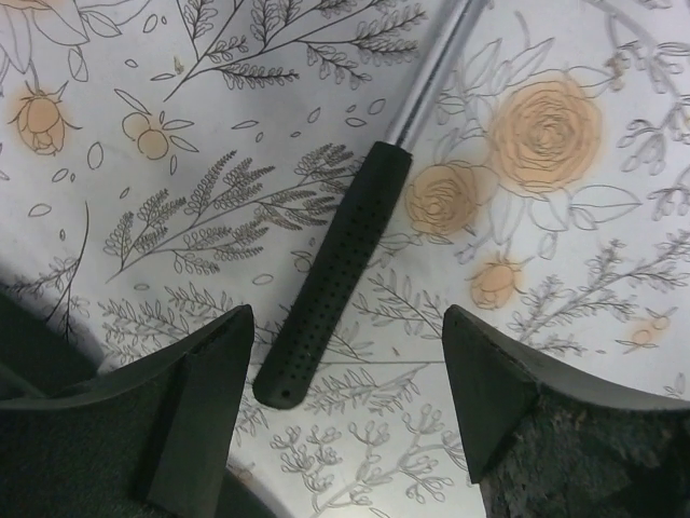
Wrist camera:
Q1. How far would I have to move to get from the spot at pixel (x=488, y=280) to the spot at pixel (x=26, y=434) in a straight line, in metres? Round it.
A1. around 0.15 m

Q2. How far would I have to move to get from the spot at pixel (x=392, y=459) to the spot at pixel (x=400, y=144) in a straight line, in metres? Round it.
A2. around 0.14 m

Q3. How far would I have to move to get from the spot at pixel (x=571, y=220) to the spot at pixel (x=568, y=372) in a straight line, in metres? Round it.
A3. around 0.09 m

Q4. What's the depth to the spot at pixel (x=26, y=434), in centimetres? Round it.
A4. around 5 cm

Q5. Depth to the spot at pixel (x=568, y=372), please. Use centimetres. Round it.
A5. around 9 cm

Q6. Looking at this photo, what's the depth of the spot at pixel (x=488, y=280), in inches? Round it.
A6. around 6 in

